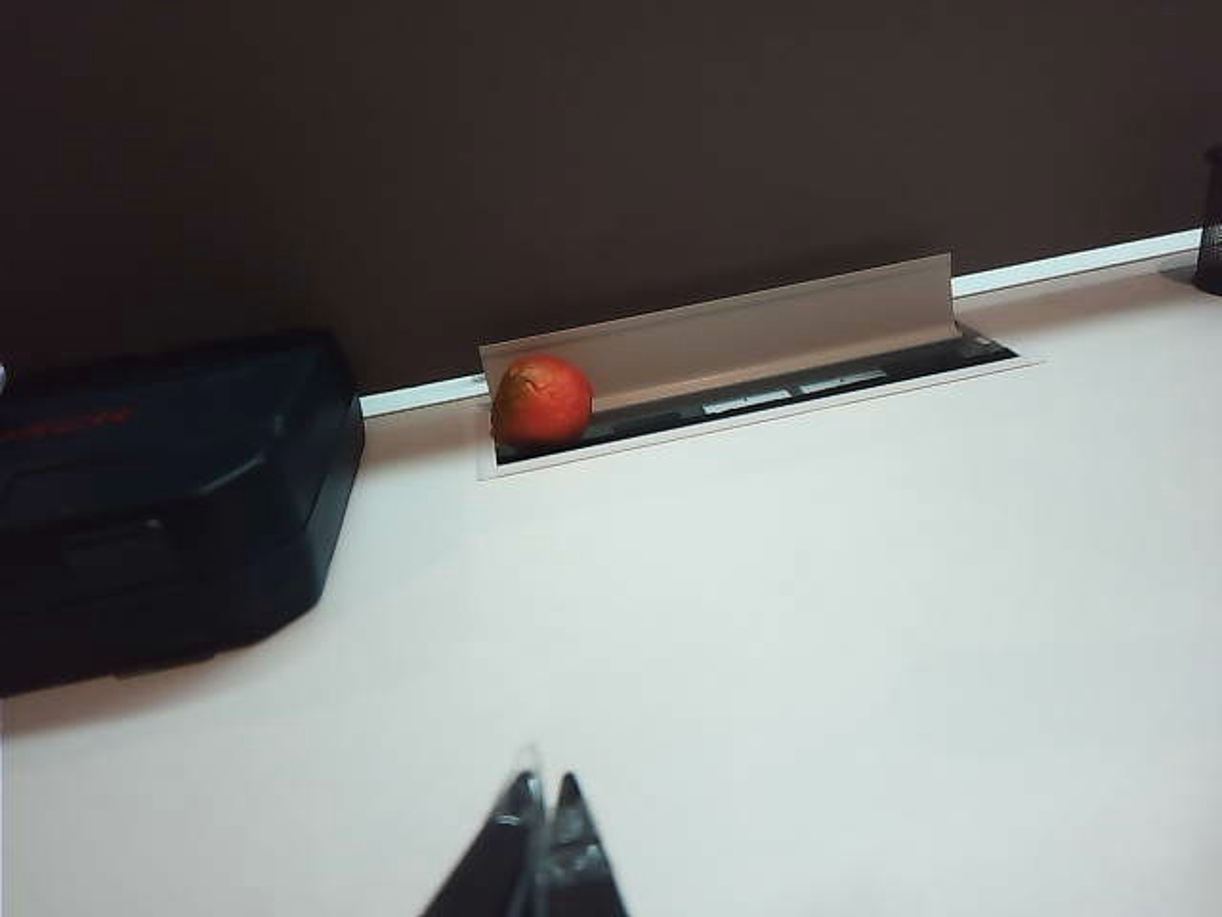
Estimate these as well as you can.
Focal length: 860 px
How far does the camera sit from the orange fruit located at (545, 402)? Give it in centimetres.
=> Depth: 58.0 centimetres.
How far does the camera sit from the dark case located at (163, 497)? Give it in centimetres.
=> Depth: 39.6 centimetres.
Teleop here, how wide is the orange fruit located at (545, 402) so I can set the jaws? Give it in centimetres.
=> Around 6.8 centimetres, I'd say.
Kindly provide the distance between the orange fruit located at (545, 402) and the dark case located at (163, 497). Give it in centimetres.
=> Around 24.7 centimetres.
